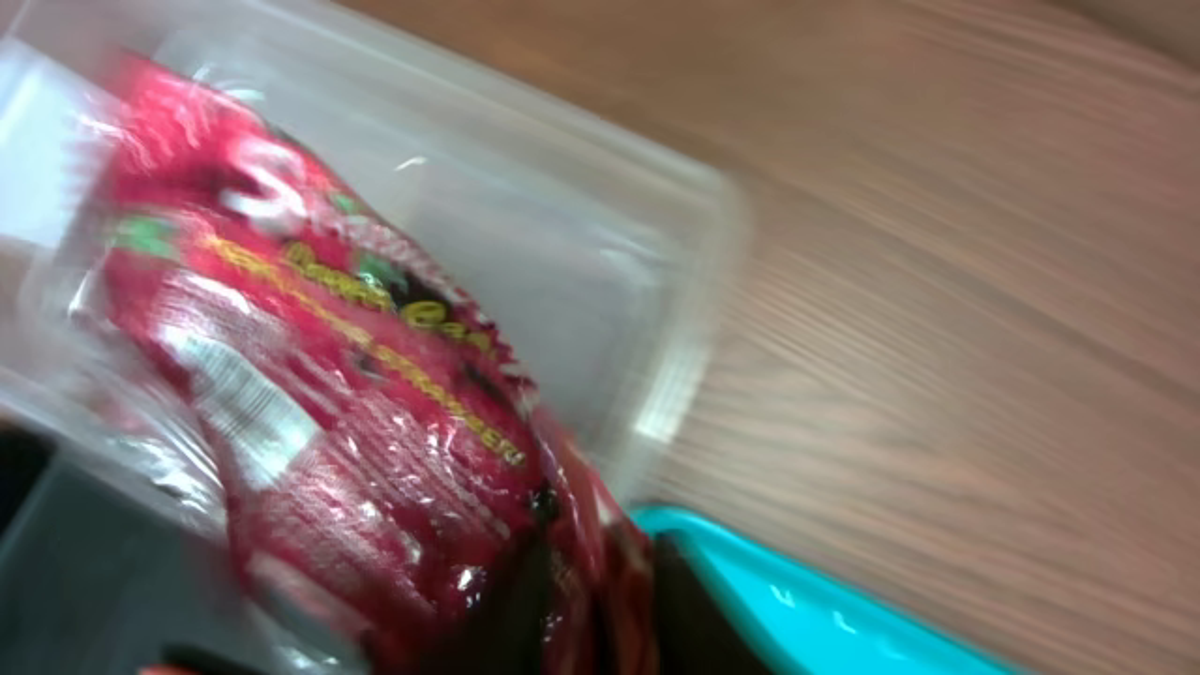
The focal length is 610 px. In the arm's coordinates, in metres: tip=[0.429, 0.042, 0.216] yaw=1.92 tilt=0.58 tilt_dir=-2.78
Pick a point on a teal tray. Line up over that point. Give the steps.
Teal tray: pixel (818, 630)
Where the gripper would land: (602, 458)
Offset right in the image ≈ 0.108 m
Offset up in the image ≈ -0.084 m
Image right, in the arm's axes = (cos(yaw), sin(yaw)) = (cos(1.92), sin(1.92)) = (-0.342, 0.940)
Image up, in the arm's axes = (-sin(yaw), cos(yaw)) = (-0.940, -0.342)
Move = offset right × image right + offset up × image up = 0.108 × (-0.342, 0.940) + (-0.084) × (-0.940, -0.342) = (0.042, 0.130) m
Target = tip + move = (0.429, 0.042) + (0.042, 0.130) = (0.471, 0.172) m
Distance to move = √(0.042² + 0.130²) = 0.137 m
Lined up already (within 0.02 m)? 0.137 ≥ 0.02, so no
